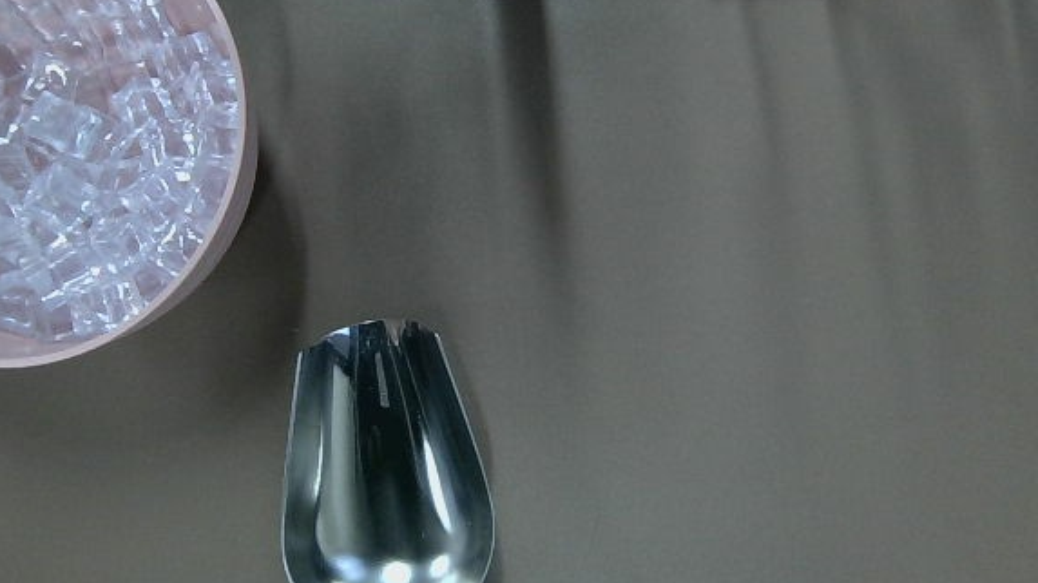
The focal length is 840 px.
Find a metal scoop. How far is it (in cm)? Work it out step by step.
Position in the image: (388, 520)
Edge pixels: (283, 517), (493, 517)
Size in pixels = 493 − 283 = 210 px
Actual size ≈ 9.7 cm
Distance = focal length × actual size / size in pixels = 840 × 9.7 / 210 = 38.8 cm
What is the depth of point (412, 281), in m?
0.42
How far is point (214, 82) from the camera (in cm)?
38.3
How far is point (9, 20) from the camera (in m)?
0.40
